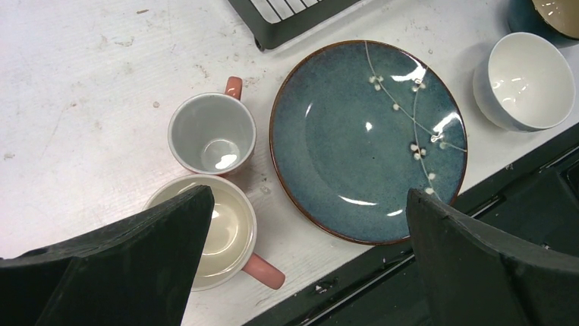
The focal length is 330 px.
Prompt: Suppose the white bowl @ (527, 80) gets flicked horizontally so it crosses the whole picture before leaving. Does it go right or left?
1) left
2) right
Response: 1)

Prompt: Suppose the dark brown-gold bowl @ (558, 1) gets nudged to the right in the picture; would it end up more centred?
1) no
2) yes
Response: 1)

